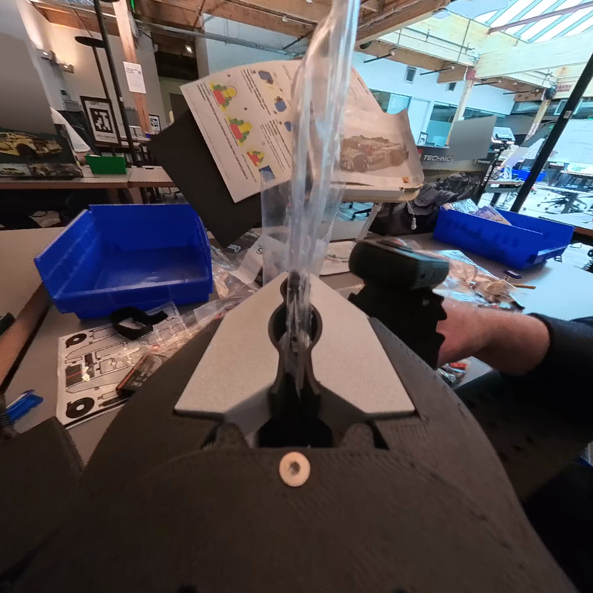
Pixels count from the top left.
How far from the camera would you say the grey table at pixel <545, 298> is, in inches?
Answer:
21.4
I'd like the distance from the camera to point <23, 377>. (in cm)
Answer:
28.5
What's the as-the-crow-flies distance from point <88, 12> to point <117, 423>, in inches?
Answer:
310.1
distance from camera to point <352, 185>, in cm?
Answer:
51.4
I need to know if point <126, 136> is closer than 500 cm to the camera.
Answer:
yes
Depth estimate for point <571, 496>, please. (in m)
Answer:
0.356
